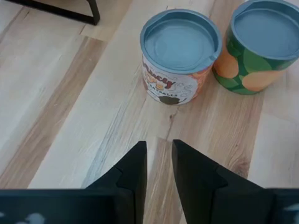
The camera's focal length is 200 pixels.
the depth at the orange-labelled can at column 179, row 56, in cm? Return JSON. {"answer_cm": 16.5}
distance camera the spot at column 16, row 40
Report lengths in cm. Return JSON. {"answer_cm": 23.4}
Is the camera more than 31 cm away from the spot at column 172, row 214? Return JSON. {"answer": false}
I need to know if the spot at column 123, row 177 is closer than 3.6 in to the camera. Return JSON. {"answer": true}
